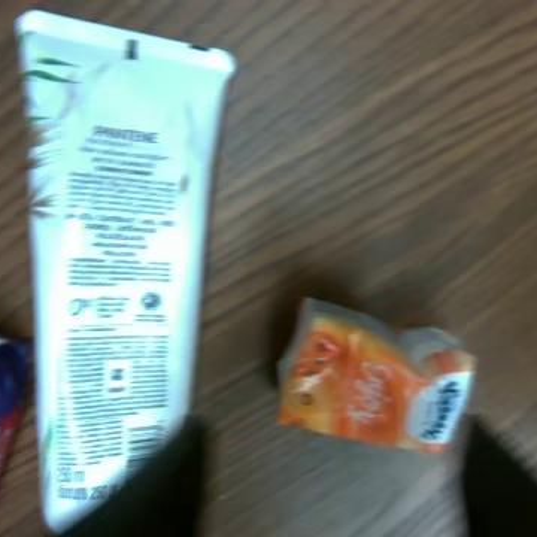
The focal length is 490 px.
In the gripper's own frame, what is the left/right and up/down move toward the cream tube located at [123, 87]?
Left: 75 millimetres, up: 54 millimetres.
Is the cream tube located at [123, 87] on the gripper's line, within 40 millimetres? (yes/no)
No.
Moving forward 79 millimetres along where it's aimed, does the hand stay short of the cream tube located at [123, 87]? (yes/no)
Yes.
